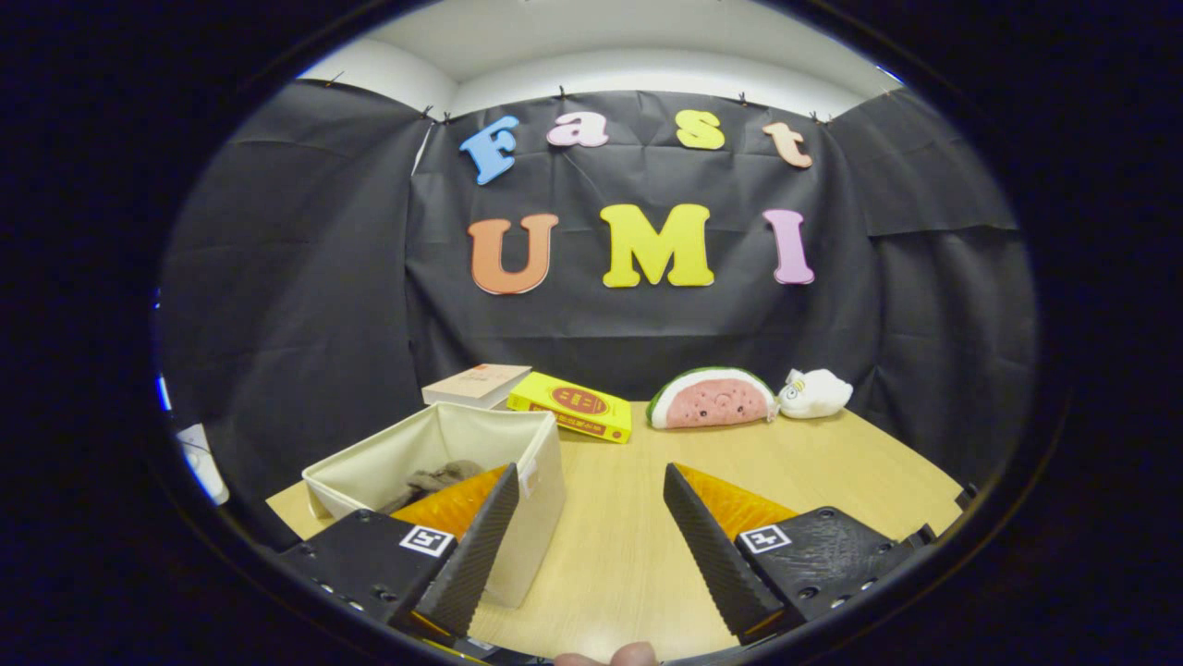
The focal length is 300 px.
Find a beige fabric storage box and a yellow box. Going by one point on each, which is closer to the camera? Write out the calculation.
Beige fabric storage box: pixel (449, 433), depth ≈ 38.5 cm
Yellow box: pixel (593, 413), depth ≈ 60.2 cm
Depths: 38.5 < 60.2
Answer: beige fabric storage box
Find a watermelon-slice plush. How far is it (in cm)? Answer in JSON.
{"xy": [716, 396], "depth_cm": 61.3}
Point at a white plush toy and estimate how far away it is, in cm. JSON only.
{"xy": [815, 394], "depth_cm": 56.5}
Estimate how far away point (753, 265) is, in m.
0.868
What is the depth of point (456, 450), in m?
0.385
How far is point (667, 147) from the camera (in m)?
0.839
